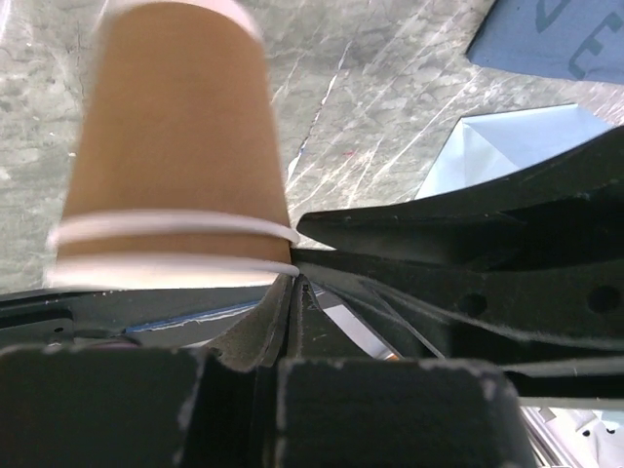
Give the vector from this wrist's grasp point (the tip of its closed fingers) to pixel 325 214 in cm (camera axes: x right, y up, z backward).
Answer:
(1.2, 2.7, -1.7)

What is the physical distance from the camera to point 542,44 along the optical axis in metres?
0.320

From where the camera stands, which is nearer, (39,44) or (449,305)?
(449,305)

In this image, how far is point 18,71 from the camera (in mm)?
168

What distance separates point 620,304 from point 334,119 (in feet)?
0.747

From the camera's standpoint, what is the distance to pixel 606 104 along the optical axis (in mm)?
501

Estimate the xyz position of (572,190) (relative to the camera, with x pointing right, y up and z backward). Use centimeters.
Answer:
(7.7, 1.4, -11.1)

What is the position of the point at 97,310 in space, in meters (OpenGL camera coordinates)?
(-0.176, -0.061, -0.313)

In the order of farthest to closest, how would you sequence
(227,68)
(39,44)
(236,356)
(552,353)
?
1. (39,44)
2. (227,68)
3. (552,353)
4. (236,356)

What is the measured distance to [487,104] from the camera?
36.5cm

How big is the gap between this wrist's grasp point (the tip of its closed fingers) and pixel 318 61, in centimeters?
15.6

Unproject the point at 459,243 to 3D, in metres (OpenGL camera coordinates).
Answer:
(0.057, -0.003, -0.146)

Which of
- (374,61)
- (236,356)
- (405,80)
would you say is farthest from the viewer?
(405,80)

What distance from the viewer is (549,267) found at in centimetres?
12.8

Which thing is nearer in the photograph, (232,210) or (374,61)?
(232,210)

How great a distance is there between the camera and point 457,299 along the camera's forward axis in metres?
0.118

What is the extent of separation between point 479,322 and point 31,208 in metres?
0.241

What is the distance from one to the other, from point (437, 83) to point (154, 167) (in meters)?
0.270

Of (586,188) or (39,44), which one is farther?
(39,44)

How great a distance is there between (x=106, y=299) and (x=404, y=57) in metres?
0.296

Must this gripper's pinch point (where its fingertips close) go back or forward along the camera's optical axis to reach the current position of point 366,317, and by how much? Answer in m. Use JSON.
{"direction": "forward", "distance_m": 0.019}

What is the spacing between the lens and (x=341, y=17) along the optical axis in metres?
0.224

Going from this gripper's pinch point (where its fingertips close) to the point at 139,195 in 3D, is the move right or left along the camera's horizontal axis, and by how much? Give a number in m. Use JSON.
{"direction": "left", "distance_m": 0.040}

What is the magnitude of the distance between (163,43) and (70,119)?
0.103 m

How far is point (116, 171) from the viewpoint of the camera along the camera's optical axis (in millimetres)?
105

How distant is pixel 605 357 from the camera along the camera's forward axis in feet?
0.303

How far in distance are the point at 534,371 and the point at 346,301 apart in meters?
0.074
